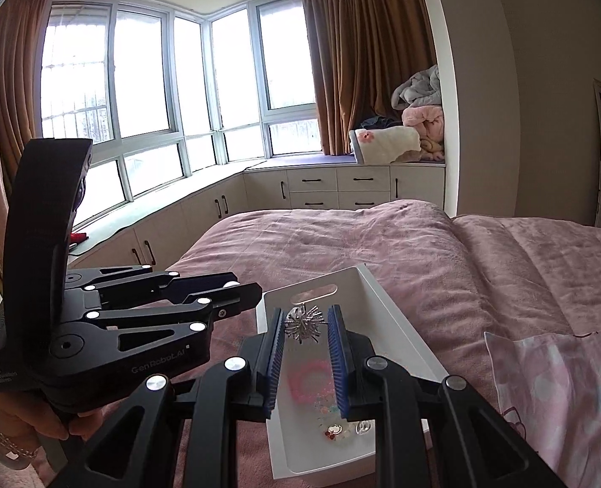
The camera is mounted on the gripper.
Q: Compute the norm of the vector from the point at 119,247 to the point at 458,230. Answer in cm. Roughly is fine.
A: 127
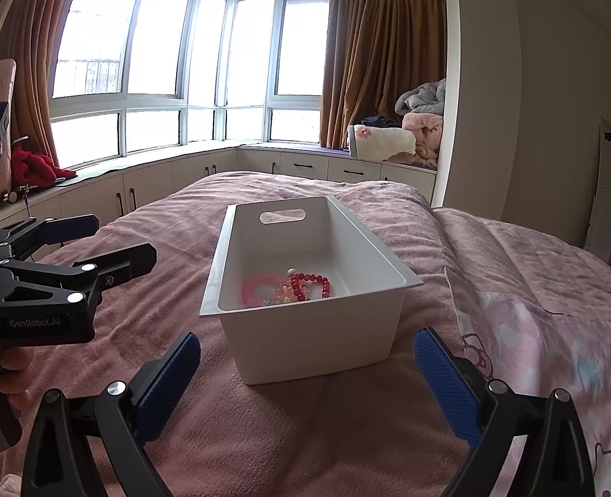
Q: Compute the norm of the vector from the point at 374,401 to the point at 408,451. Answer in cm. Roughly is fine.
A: 6
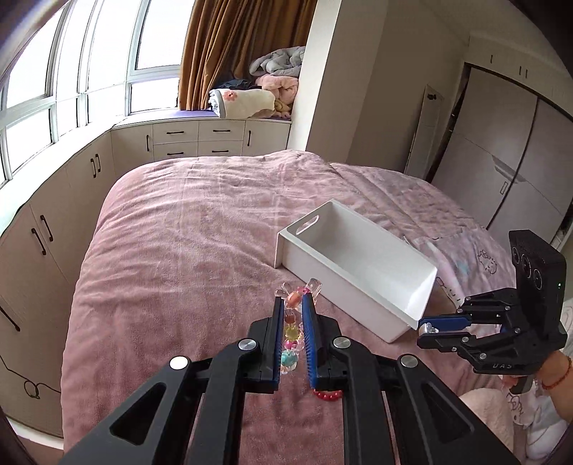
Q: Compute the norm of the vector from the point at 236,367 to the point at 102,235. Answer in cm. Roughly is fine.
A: 55
